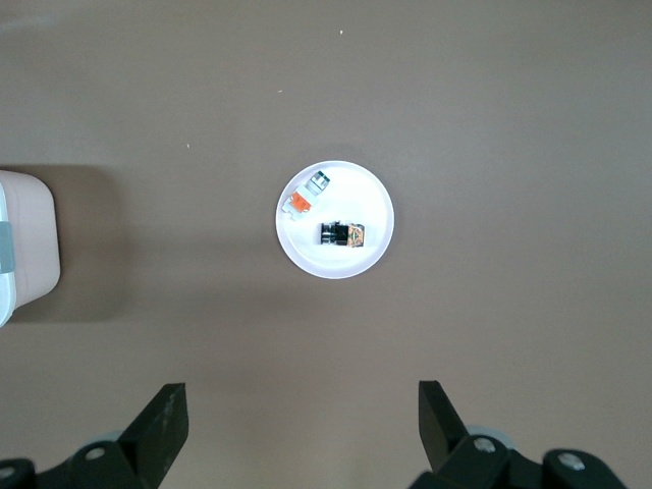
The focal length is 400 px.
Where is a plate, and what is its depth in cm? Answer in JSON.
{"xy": [354, 198], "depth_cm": 62.2}
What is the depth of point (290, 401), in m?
0.670
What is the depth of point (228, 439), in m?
0.679
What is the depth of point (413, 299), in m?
0.646
